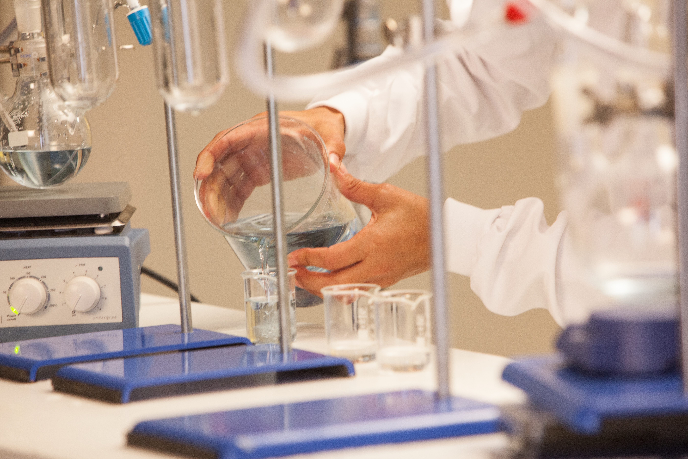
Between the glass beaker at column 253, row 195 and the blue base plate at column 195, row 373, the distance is 10.1 inches.
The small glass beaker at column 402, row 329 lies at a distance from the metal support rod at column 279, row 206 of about 5.2 inches.
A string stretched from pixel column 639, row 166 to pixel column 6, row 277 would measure 24.0 inches.
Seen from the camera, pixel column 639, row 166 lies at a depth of 26.5 inches.
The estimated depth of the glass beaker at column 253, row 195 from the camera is 41.8 inches.
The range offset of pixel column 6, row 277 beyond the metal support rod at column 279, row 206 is 6.4 inches.
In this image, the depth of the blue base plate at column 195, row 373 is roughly 33.3 inches.
